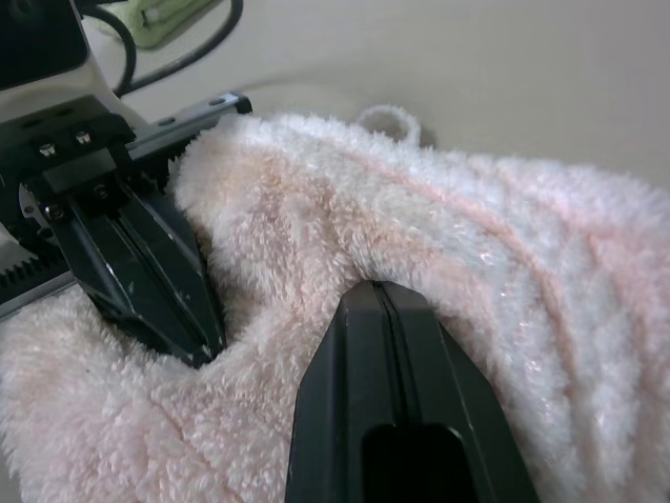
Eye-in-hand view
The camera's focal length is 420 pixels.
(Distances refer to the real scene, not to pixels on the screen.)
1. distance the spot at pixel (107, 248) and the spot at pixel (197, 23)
12.3 inches
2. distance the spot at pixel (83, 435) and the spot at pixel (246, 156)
3.1 inches
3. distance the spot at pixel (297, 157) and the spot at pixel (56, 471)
3.4 inches
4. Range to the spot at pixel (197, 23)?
13.6 inches
